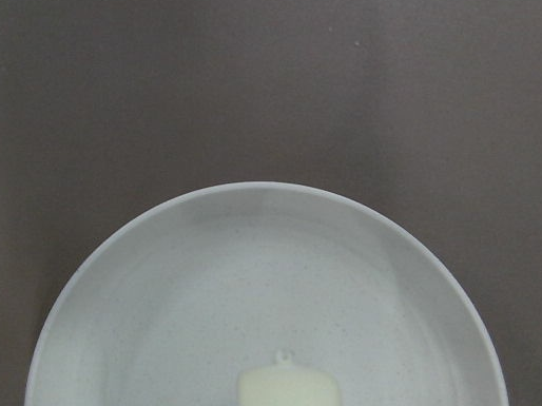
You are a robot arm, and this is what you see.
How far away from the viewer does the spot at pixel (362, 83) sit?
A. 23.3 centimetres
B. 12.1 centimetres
A
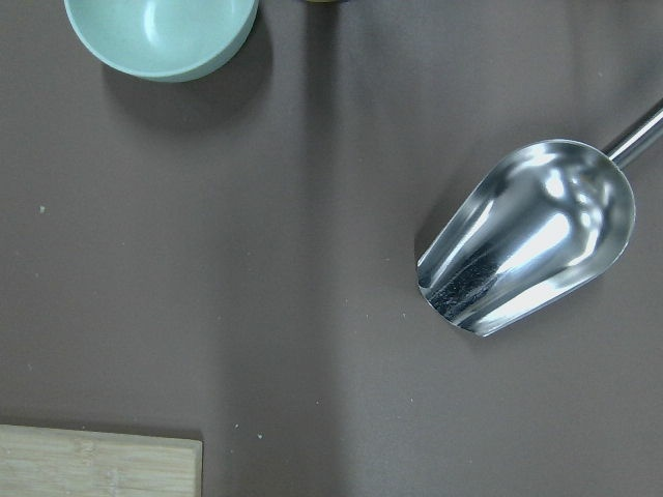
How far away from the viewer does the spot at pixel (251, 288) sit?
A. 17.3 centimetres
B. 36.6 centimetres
B
